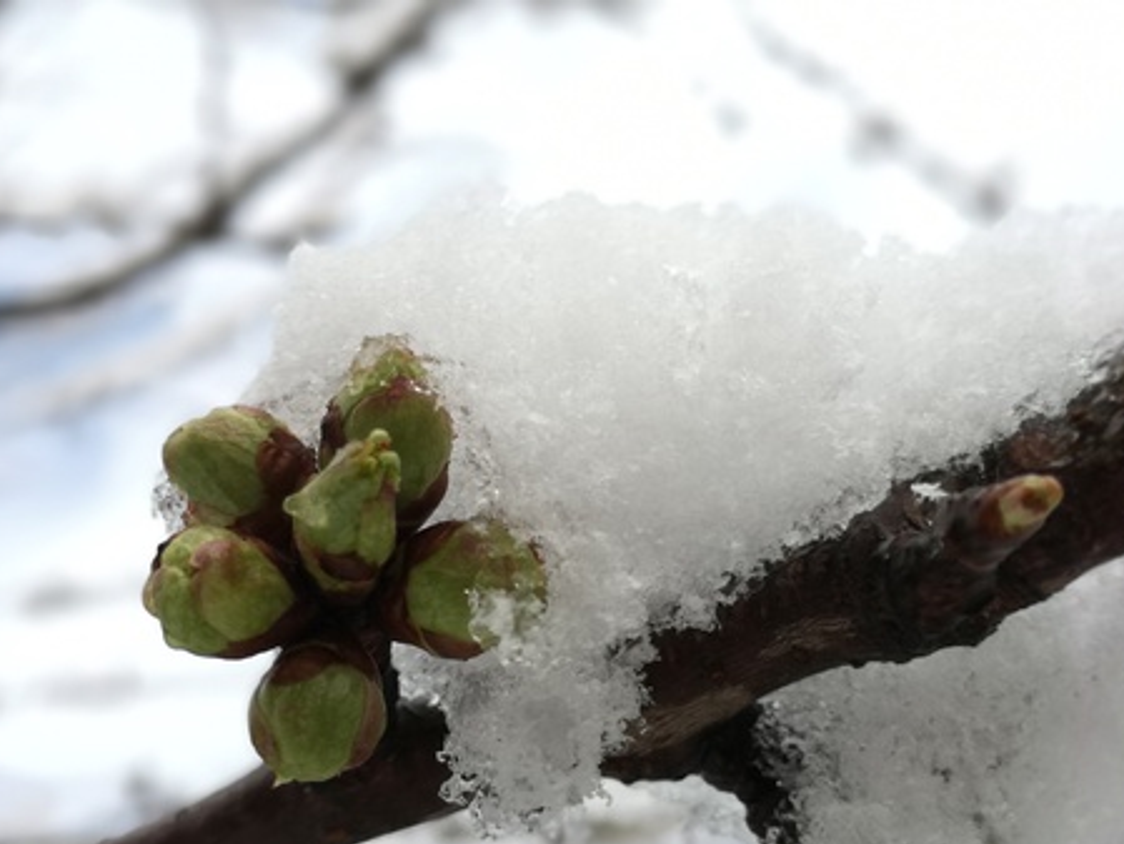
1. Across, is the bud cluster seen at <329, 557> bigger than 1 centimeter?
yep
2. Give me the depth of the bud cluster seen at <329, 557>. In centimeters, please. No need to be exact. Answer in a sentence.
The distance between the lens and the bud cluster seen at <329, 557> is 9 centimeters.
